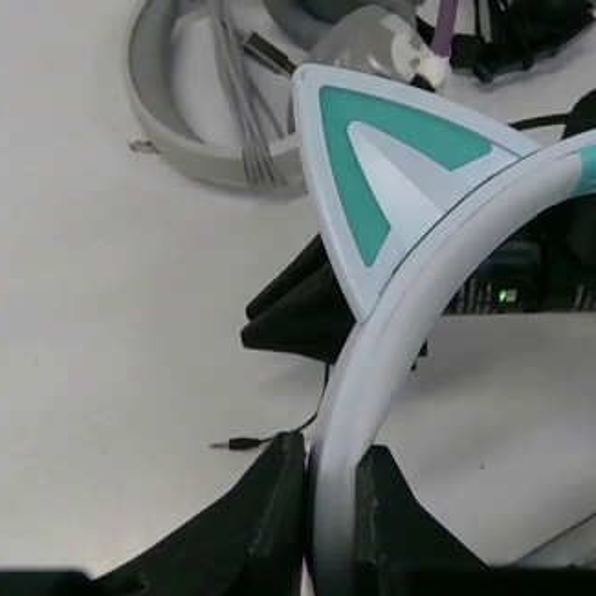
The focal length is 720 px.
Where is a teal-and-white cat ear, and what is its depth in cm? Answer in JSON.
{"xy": [391, 154], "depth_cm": 13.7}
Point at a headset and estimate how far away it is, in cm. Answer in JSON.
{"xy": [420, 184], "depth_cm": 13.6}
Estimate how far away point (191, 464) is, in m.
0.468
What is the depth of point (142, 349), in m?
0.485
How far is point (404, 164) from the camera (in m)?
0.136
